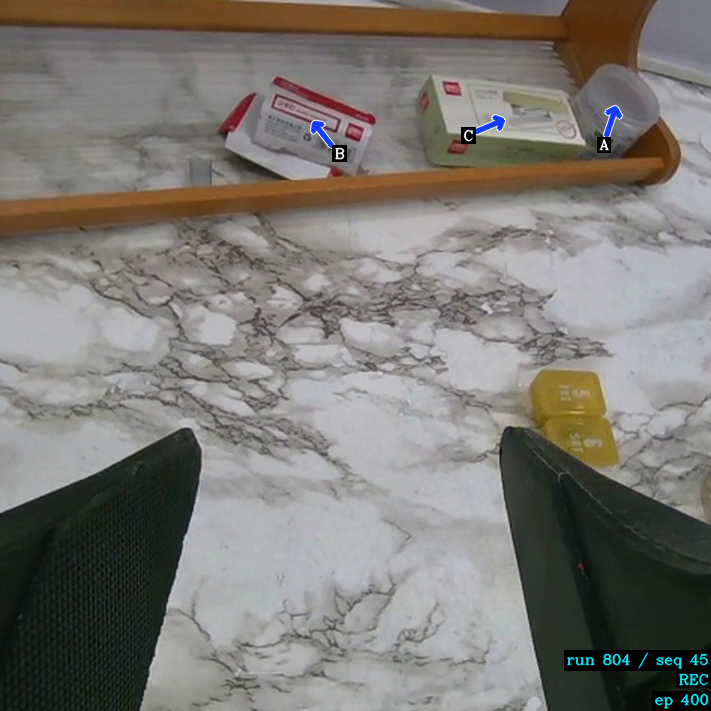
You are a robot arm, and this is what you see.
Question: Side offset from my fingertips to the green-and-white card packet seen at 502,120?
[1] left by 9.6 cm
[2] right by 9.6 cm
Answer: [2]

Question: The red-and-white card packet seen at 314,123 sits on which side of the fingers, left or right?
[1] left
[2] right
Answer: [1]

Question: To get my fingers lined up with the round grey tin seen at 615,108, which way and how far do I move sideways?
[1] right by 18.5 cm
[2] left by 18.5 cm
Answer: [1]

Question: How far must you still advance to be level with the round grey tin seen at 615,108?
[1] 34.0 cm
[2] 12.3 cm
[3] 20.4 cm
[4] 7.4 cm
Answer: [1]

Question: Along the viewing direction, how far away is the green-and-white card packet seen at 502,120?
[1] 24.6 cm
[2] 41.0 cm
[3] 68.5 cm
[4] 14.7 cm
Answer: [2]

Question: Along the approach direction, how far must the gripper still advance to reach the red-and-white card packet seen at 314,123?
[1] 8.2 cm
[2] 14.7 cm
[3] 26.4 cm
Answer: [3]

